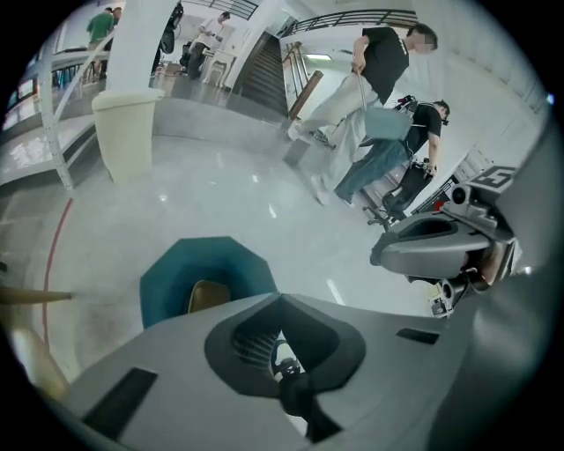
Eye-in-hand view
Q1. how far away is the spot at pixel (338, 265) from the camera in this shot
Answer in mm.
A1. approximately 825 millimeters

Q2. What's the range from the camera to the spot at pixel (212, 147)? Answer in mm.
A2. approximately 910 millimeters

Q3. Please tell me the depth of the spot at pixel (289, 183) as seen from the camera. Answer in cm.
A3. approximately 115 centimeters

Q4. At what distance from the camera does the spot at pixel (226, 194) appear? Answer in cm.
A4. approximately 70 centimeters

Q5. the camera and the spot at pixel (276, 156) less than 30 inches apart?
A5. no

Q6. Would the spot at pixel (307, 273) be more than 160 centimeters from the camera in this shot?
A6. no

